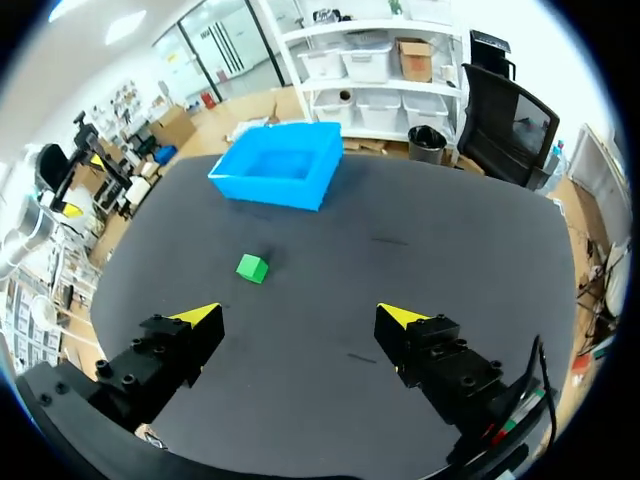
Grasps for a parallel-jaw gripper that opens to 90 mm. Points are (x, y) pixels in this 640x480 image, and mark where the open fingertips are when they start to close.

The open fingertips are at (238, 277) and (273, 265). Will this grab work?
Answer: Yes

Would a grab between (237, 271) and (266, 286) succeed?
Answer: Yes

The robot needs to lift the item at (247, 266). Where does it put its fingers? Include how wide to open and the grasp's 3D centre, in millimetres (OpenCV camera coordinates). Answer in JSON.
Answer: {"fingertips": [[237, 291], [274, 250]], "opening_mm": 83, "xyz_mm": [-77, 55, 302]}

